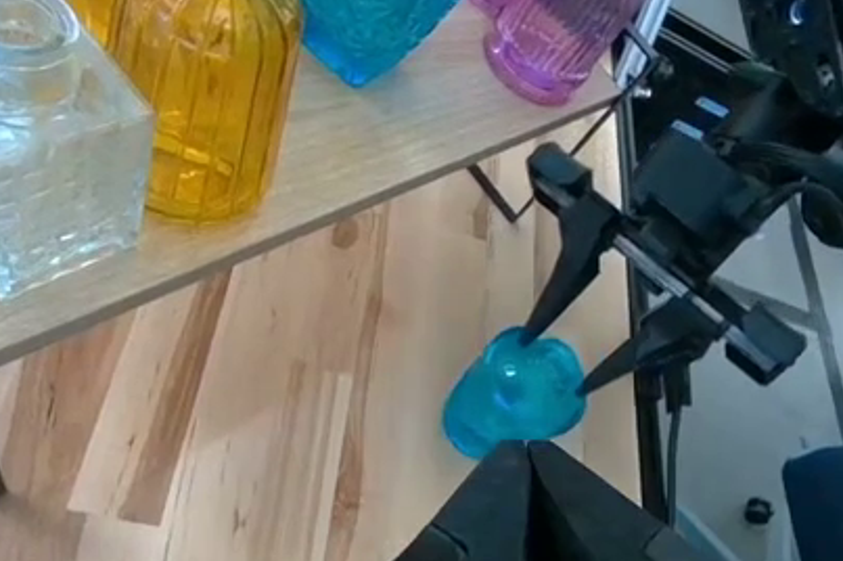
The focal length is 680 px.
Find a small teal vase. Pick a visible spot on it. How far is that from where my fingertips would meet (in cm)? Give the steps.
Where the fingertips would meet: pixel (533, 471), depth ≈ 11.0 cm
Small teal vase: pixel (515, 400), depth ≈ 39.1 cm
Ahead = object depth − fingertip depth = 39.1 − 11.0 = 28.1 cm
Right of the fingertips ≈ 1.6 cm
Down from the fingertips ≈ 0.8 cm
Total distance = √(ahead² + right² + down²) = √(28.1² + 1.6² + 0.8²) = 28.2 cm
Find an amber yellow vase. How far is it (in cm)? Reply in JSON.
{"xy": [208, 24], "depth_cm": 20.0}
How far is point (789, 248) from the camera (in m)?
2.563
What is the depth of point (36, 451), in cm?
33.5
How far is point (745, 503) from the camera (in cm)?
182.3
